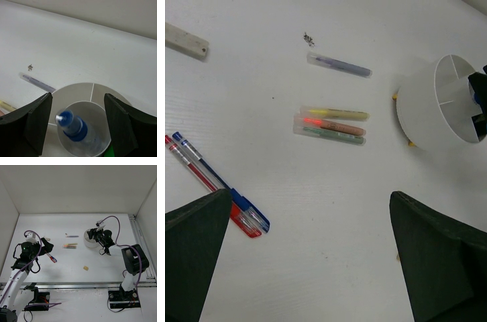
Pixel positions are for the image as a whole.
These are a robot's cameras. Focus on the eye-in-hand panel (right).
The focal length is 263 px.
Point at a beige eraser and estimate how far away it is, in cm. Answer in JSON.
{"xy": [180, 39], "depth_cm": 28.8}
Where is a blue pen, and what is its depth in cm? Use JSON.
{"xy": [240, 200], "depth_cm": 29.5}
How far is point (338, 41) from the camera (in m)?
0.421
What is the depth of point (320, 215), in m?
0.352
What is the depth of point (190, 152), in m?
0.279
